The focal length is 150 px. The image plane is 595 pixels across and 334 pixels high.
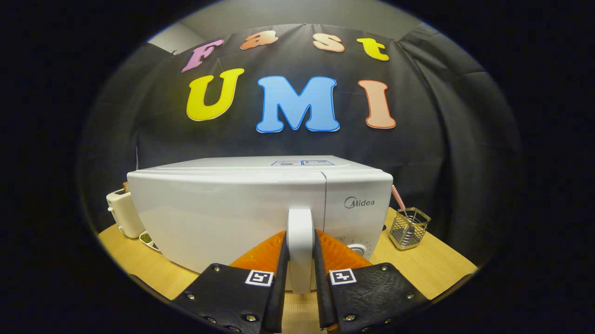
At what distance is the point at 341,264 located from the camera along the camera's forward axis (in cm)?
7.9

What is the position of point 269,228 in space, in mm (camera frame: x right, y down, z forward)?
(-30, 58, 130)

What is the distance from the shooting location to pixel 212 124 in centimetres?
55.4

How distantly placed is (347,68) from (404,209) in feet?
2.268

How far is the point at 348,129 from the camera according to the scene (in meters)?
0.550

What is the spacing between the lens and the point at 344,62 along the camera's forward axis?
0.513 m

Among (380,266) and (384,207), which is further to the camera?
(384,207)

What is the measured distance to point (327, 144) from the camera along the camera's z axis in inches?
22.01

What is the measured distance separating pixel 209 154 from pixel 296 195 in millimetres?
608

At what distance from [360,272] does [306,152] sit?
1.721 ft

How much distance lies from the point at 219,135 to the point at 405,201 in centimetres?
86.6

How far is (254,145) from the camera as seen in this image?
56.7 centimetres

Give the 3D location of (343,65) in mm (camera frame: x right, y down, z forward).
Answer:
(192, -574, 516)

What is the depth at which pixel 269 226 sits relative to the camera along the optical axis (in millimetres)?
130

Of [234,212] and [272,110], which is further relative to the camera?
[272,110]

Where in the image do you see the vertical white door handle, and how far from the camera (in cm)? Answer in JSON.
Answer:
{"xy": [300, 246], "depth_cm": 10.3}

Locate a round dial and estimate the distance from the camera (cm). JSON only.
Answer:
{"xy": [359, 249], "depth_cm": 13.7}

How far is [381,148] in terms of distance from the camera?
550mm

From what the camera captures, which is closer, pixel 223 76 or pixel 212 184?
pixel 212 184
